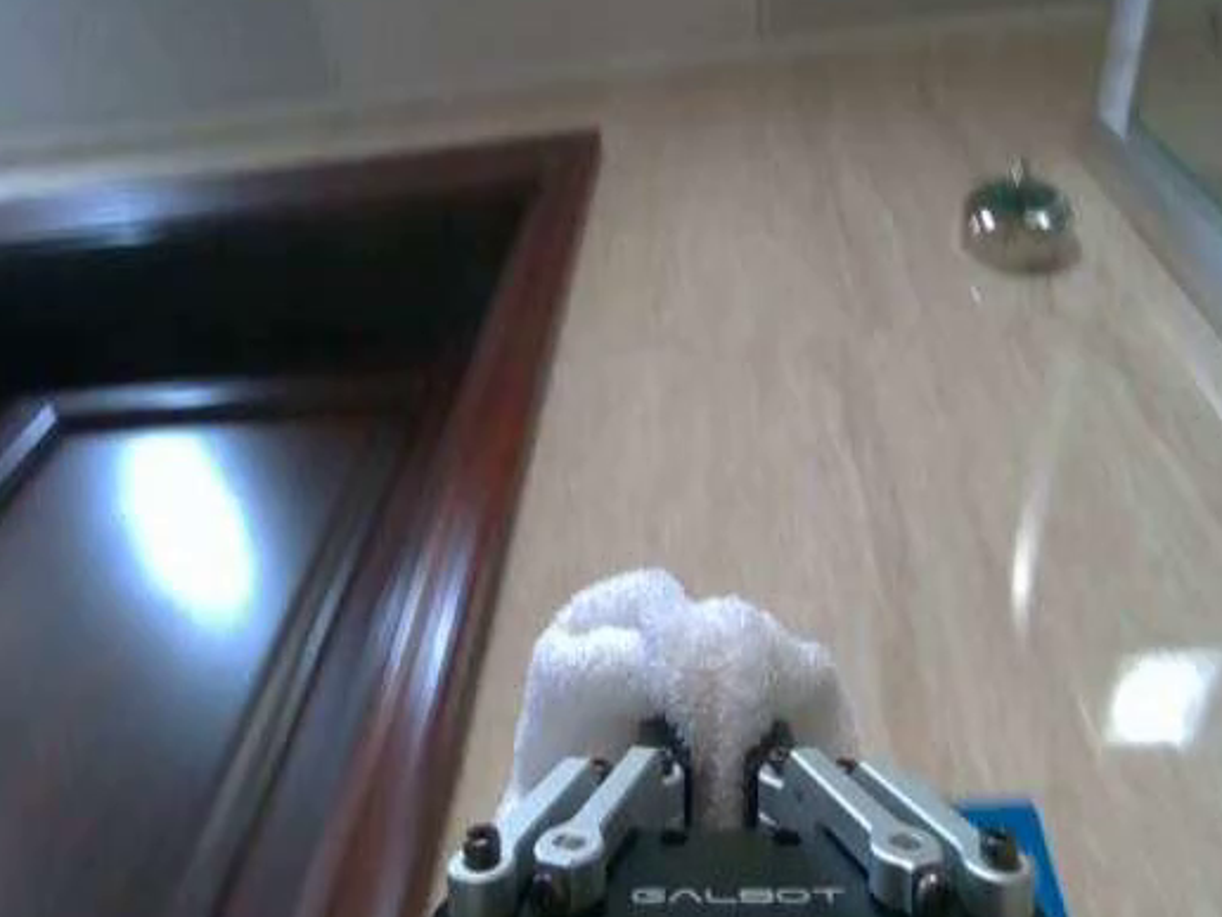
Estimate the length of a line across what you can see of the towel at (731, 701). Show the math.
Actual span ≈ 8.7 cm
Opposite edges: (523, 687), (847, 710)
Span in the image = √((847 - 523)² + (710 - 687)²) = 325 px
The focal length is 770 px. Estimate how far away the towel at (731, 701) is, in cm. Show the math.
Depth = focal length × actual span / span in the image = 770 × 8.7 / 325 = 20.6 cm
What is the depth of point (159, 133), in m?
1.157
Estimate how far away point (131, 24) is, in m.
1.097
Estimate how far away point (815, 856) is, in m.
0.141
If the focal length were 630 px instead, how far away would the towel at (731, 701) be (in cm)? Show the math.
Depth = focal length × actual span / span in the image = 630 × 8.7 / 325 = 16.9 cm
